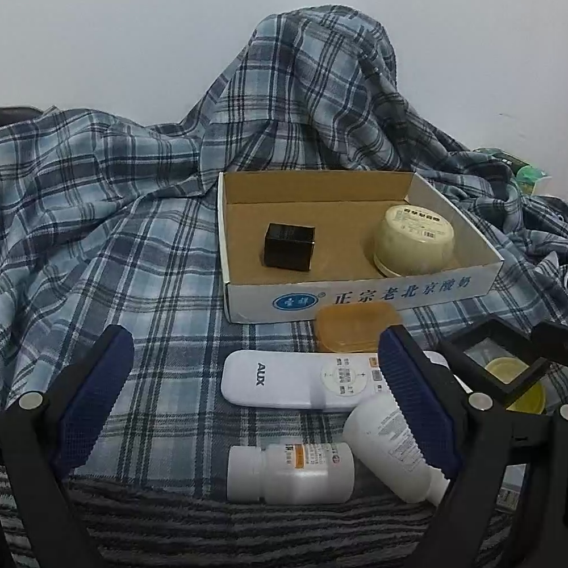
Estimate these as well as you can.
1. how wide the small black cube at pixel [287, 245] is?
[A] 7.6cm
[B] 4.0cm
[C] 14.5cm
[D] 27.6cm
[B]
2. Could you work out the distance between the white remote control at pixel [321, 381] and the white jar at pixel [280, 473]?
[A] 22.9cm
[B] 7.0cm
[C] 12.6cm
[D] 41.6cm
[B]
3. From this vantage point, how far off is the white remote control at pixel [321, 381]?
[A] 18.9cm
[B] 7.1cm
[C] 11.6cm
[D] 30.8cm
[A]
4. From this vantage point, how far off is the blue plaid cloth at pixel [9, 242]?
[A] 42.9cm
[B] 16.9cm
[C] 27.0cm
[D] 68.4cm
[C]
